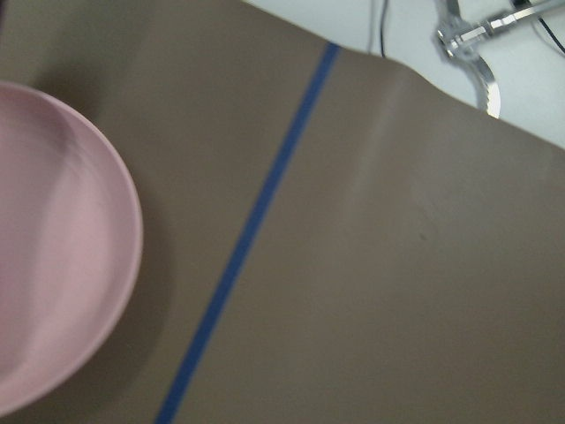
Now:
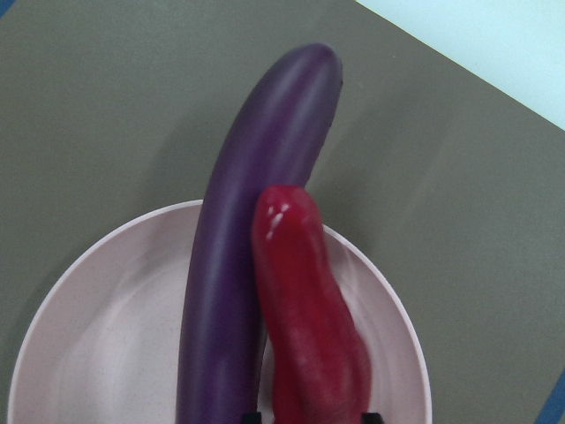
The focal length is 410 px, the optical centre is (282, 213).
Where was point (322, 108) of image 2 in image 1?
out of view
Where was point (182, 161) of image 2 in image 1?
out of view
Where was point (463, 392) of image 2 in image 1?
[194, 215]
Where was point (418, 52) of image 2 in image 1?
out of view
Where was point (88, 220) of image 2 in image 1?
out of view
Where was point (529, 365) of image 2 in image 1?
[243, 185]
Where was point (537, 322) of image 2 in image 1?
[245, 152]
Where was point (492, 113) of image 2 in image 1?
out of view
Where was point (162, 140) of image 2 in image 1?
out of view
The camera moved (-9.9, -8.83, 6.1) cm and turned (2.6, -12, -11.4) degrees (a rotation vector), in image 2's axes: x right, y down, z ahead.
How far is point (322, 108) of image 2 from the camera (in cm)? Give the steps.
Same point in image 1: out of view, so can't triangulate
Estimated depth ≈ 17.5 cm
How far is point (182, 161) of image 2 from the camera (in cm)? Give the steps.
Same point in image 1: out of view, so can't triangulate
Estimated depth ≈ 24.1 cm
